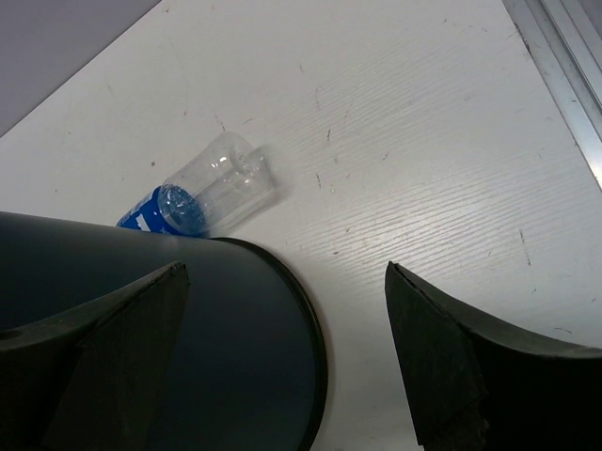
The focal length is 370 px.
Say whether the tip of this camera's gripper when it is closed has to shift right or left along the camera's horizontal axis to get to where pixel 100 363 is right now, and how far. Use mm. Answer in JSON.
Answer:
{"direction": "left", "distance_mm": 38}

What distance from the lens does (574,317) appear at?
0.239 metres

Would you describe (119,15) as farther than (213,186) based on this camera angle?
Yes

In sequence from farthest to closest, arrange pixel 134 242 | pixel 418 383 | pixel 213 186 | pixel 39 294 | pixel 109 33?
pixel 109 33 > pixel 213 186 > pixel 134 242 > pixel 39 294 > pixel 418 383

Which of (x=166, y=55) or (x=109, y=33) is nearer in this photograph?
(x=166, y=55)

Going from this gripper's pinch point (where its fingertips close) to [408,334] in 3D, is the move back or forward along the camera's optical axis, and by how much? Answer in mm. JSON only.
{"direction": "back", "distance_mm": 28}

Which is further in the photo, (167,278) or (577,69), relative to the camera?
(577,69)

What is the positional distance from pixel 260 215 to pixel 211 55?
0.689 ft

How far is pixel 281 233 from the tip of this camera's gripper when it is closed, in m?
0.203

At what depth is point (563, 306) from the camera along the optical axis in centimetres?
24.2

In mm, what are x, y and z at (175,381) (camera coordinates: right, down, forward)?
(-62, 73, 179)

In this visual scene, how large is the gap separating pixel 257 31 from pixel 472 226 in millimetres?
305

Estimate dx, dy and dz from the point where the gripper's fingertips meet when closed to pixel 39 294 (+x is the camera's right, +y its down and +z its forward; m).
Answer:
(-0.101, 0.009, 0.000)

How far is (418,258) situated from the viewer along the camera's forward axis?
11.44 inches

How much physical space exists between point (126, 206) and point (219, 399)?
339mm

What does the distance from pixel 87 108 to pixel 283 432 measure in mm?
519

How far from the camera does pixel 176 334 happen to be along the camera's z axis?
135mm

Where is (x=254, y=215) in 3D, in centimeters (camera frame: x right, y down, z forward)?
(-4.7, -1.6, 36.9)

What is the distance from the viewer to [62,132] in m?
0.555

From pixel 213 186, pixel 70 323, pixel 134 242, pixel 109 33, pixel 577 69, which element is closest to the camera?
pixel 70 323

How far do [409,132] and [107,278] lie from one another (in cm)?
24.9

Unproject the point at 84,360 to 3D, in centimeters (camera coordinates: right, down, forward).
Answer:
(-4.4, 2.6, 7.4)

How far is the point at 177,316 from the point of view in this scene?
13.5 cm

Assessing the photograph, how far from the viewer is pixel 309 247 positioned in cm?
33.7

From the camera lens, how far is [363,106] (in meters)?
0.330

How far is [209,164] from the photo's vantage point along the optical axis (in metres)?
0.334

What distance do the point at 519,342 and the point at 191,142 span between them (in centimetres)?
41.0
